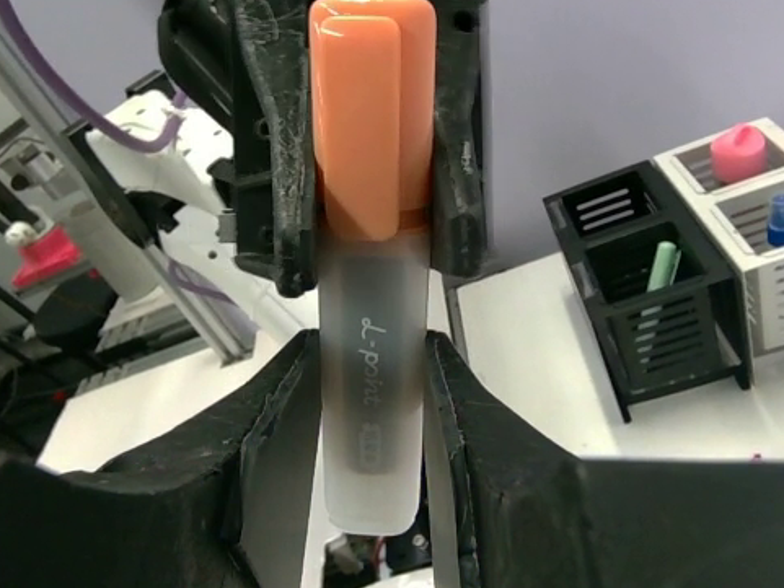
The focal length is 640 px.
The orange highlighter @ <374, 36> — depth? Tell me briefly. Somewhere near 11.2 cm.
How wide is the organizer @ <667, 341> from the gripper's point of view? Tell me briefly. It measures about 10.7 cm.
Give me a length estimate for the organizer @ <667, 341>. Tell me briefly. close to 20.9 cm
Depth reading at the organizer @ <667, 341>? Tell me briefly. It's about 51.2 cm away.
